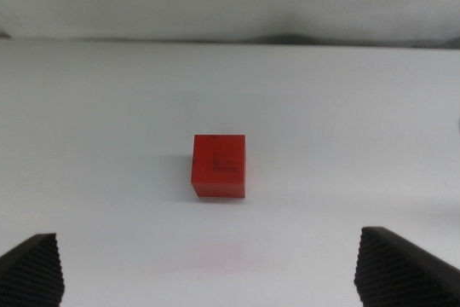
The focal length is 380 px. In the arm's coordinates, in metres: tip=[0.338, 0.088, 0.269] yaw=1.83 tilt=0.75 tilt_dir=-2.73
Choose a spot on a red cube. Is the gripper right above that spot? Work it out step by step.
Red cube: pixel (220, 166)
Spot straight below the gripper: (244, 293)
Offset right in the picture: about -0.017 m
Offset up in the picture: about 0.111 m
Picture right, in the arm's axes = (cos(yaw), sin(yaw)) = (cos(1.83), sin(1.83)) = (-0.256, 0.967)
Picture up, in the arm's axes = (-sin(yaw), cos(yaw)) = (-0.967, -0.256)
Move = offset right * picture right + offset up * picture up = -0.017 * (-0.256, 0.967) + 0.111 * (-0.967, -0.256) = (-0.103, -0.045) m
New position = tip + move = (0.338, 0.088) + (-0.103, -0.045) = (0.235, 0.043) m
Distance to move = sqrt((-0.103)^2 + (-0.045)^2) = 0.112 m
Lined up (within 0.02 m)? 0.112 >= 0.02, so no
